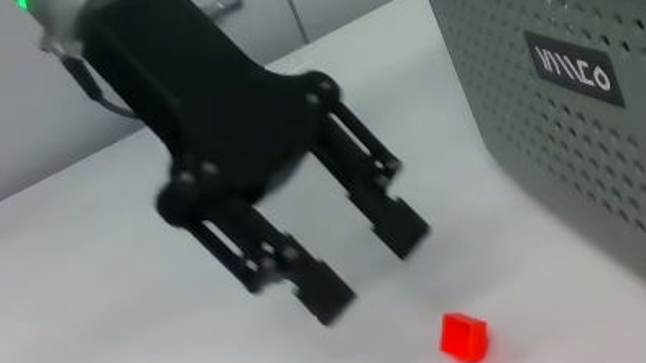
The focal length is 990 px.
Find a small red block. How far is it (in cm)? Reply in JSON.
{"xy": [466, 334], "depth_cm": 41.2}
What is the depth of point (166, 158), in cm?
72.4
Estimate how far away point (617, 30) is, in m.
0.334
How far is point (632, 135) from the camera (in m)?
0.361
